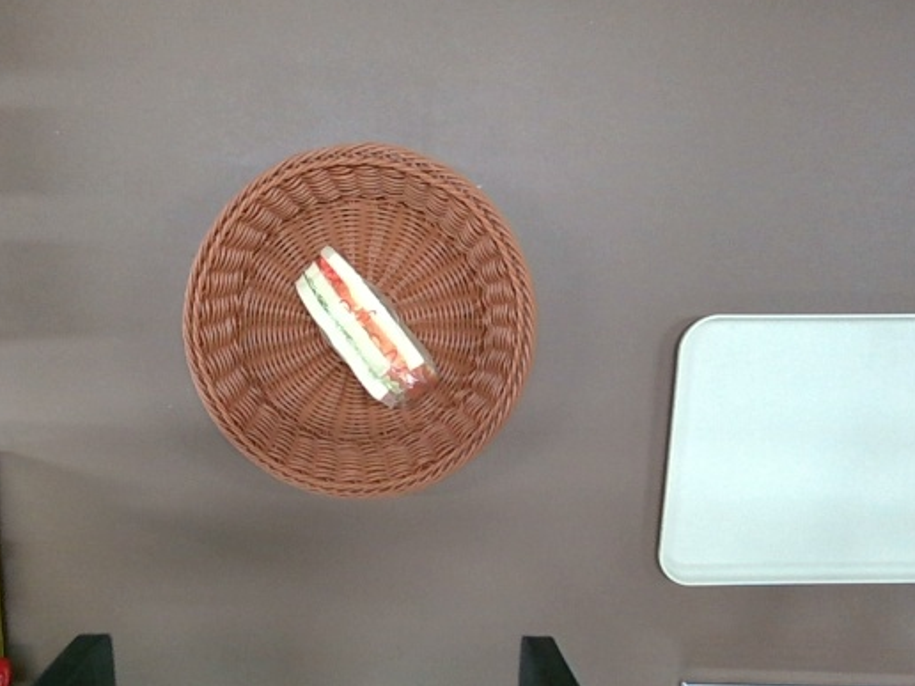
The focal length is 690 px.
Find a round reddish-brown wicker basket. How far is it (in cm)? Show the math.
Location: (245, 381)
Edge pixels: (185, 340), (534, 301)
Size in pixels = sqrt((534 - 185)**2 + (340 - 301)**2) = 351 px
Real size ~ 28.9 cm
Depth = focal length * real size / size in pixels = 690 * 28.9 / 351 = 56.8 cm
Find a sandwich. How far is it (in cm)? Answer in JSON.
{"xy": [366, 327], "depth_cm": 52.4}
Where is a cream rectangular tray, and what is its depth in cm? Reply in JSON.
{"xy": [804, 454], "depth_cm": 65.3}
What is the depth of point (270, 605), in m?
0.688
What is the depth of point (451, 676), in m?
0.708
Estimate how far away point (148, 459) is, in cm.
65.3
